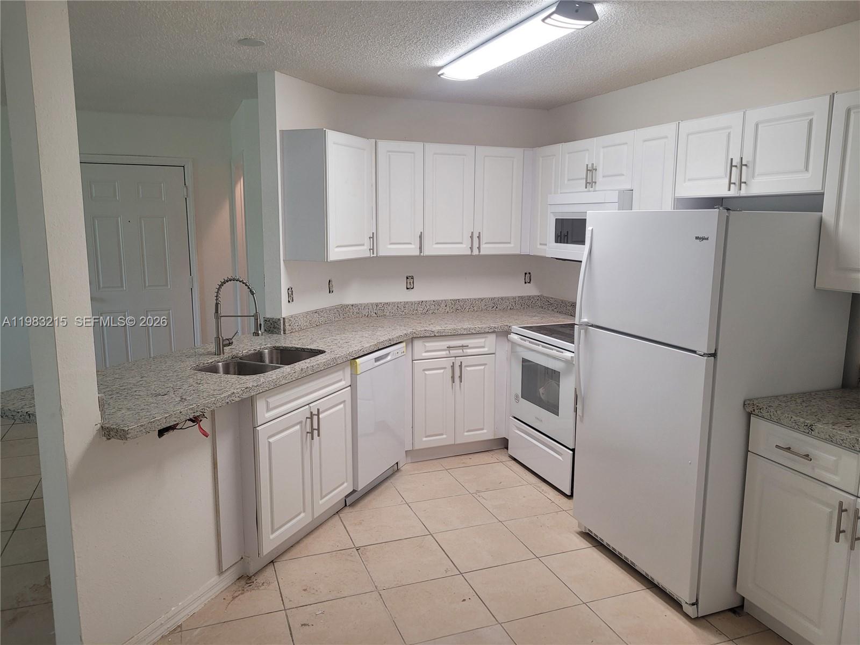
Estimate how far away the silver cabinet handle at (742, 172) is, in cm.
288.1
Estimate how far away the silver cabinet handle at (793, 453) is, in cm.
239.3
